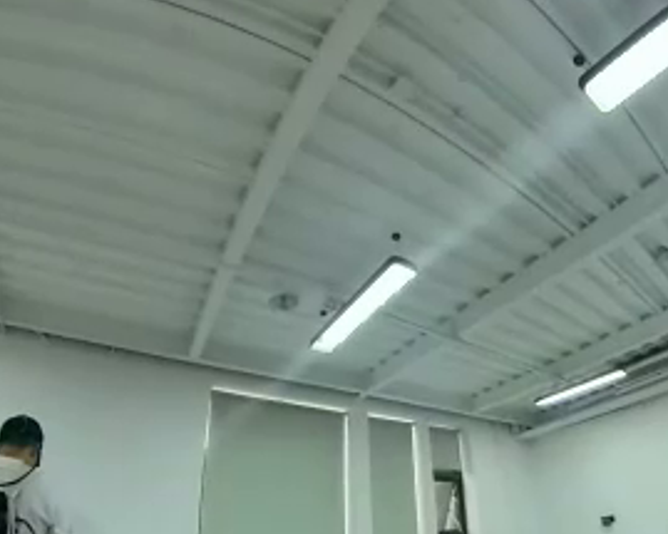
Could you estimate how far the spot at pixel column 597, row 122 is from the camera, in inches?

Around 66.4 inches

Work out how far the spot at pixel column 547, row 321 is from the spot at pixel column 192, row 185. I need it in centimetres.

Around 306.0 centimetres

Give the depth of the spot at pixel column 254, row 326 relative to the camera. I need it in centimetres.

Around 329.5 centimetres

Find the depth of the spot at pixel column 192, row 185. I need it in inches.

Around 84.3 inches

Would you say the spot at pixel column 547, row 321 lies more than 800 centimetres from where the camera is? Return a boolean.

False

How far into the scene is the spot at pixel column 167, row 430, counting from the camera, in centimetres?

Around 304.5 centimetres

